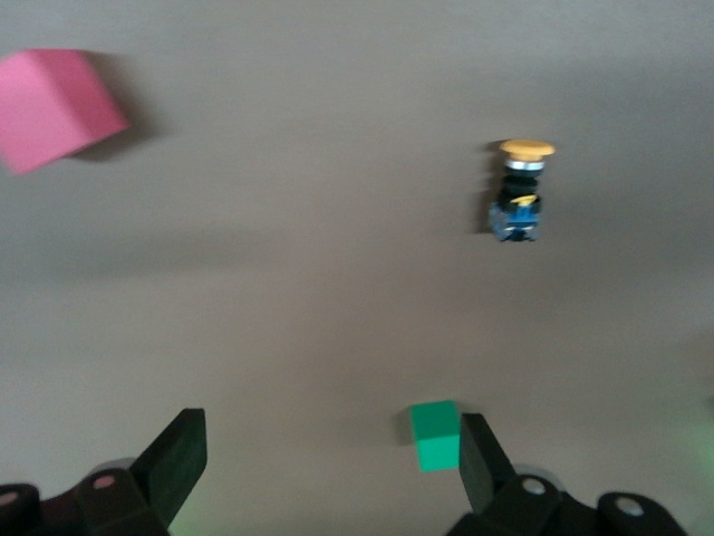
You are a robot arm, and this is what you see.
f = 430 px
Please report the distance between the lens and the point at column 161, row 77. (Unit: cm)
The point at column 161, row 77 sits about 31.9 cm away.
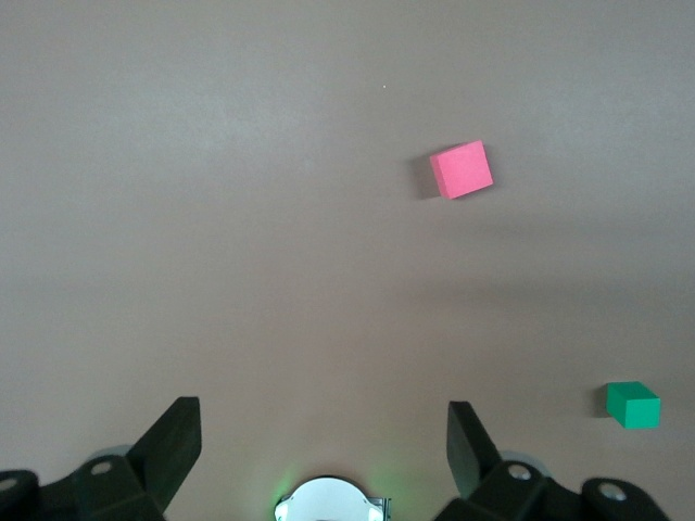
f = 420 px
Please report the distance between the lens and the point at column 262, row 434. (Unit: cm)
The point at column 262, row 434 sits about 71.0 cm away.
